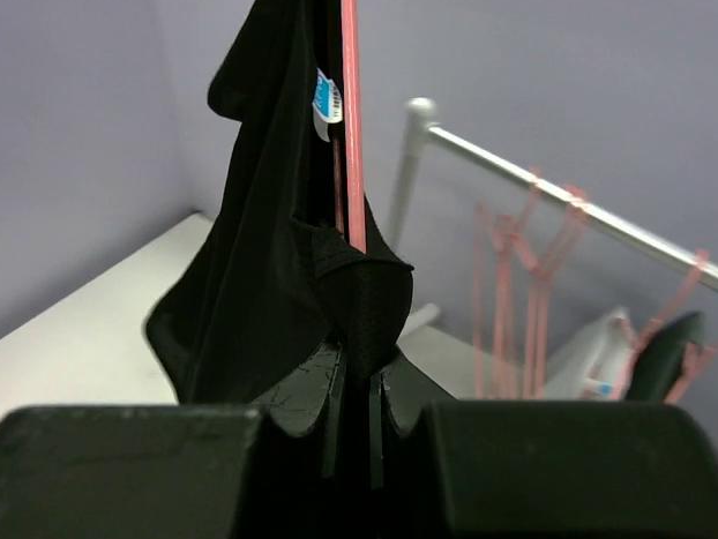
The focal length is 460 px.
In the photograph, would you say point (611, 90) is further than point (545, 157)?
No

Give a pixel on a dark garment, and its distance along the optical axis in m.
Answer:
(668,351), 0.490 m

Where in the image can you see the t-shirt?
[259, 259]

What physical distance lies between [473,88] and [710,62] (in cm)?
26.4

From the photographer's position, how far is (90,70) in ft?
2.526

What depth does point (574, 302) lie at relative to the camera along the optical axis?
0.748m

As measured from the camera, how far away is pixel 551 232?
0.692m

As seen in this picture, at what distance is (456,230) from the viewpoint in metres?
0.782

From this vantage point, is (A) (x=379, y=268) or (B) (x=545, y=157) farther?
(B) (x=545, y=157)

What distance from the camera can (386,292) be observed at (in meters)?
0.112

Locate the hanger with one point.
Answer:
(351,132)

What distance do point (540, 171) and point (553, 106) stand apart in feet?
0.305

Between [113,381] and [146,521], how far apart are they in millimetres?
837

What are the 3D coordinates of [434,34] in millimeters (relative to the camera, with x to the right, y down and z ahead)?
(103, -321, 616)

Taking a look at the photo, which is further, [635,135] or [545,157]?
[545,157]

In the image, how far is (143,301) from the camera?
0.880m

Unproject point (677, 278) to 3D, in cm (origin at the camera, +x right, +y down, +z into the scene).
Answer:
(45.0, 1.3, 63.7)

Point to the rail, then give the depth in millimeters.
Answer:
(547, 189), 424 millimeters

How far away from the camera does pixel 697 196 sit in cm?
56.7

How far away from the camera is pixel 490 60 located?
23.56 inches

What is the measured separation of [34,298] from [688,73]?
1.082 metres
